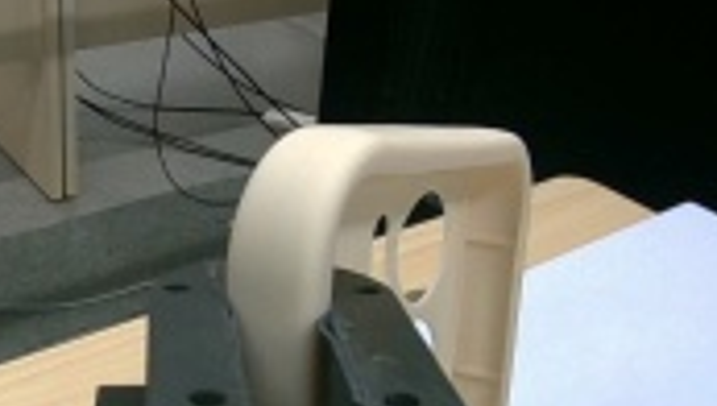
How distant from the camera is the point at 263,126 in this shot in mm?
2302

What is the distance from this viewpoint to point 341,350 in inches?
3.54

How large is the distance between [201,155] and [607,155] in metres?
1.026

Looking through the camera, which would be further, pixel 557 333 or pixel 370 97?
pixel 370 97

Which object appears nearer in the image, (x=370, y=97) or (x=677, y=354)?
(x=677, y=354)

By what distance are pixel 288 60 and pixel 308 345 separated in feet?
8.494

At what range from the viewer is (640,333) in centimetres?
56.6

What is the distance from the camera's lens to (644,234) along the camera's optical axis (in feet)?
2.199

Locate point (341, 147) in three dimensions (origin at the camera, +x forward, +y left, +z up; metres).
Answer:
(0.107, 0.002, 0.006)

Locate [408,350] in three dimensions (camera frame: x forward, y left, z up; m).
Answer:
(0.091, -0.005, -0.015)

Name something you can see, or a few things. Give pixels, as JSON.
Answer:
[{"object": "case", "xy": [391, 221]}]

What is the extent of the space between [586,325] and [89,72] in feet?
6.548

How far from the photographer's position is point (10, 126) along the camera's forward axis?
1.951 metres

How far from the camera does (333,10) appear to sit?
152.5 cm

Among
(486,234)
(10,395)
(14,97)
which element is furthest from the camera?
(14,97)

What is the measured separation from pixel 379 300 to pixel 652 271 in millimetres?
555

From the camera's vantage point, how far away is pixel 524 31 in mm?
1494

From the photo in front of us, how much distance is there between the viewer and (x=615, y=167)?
1416 millimetres
